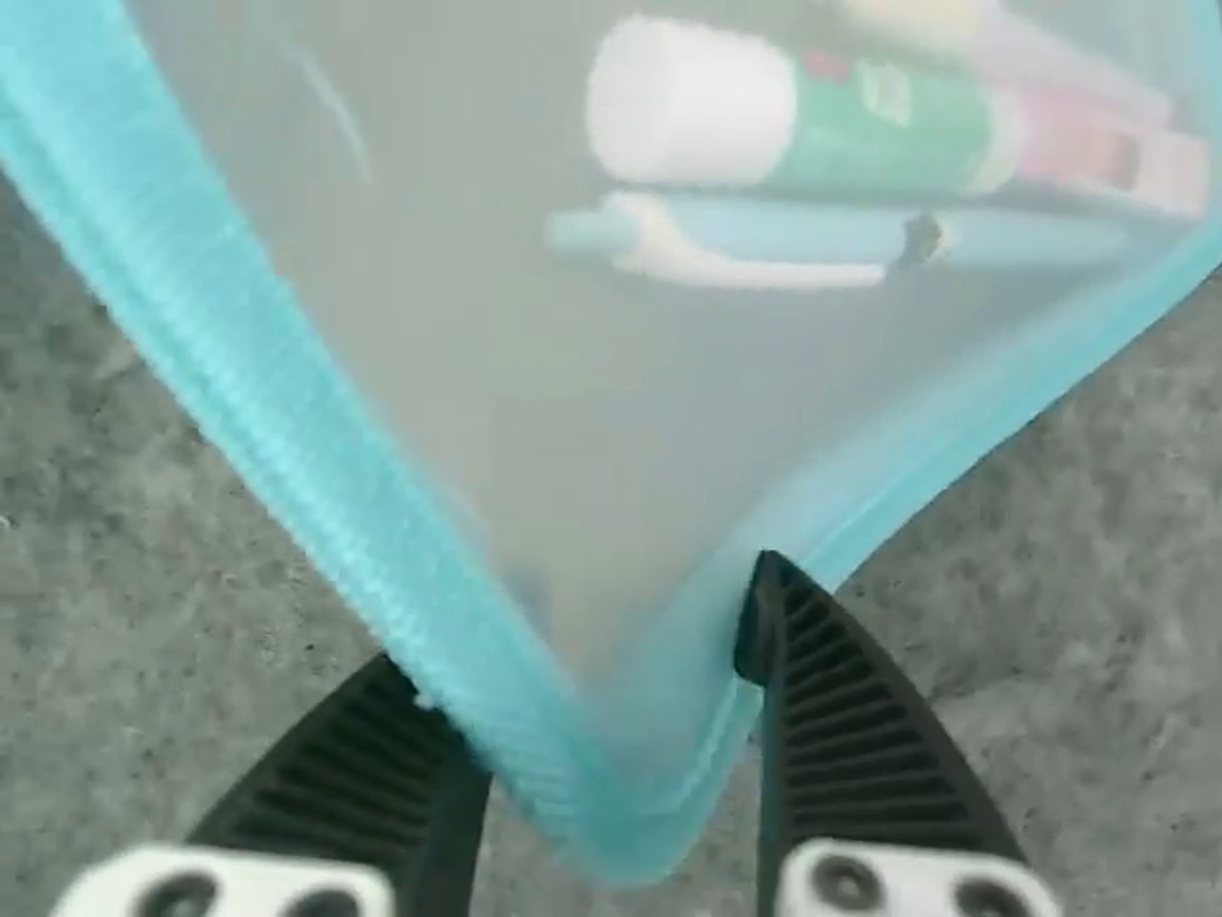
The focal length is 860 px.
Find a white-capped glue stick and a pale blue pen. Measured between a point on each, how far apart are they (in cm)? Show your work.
White-capped glue stick: pixel (764, 106), depth ≈ 16.2 cm
Pale blue pen: pixel (802, 234), depth ≈ 16.8 cm
Offset across the image ≈ 2.4 cm
Depth offset = 16.8 - 16.2 = 0.6 cm
Total distance = sqrt(offset across the image^2 + depth offset^2) = sqrt(2.4^2 + 0.6^2) = 2.5 cm
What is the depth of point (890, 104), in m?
0.17
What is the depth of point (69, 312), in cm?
16.7
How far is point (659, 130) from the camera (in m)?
0.16
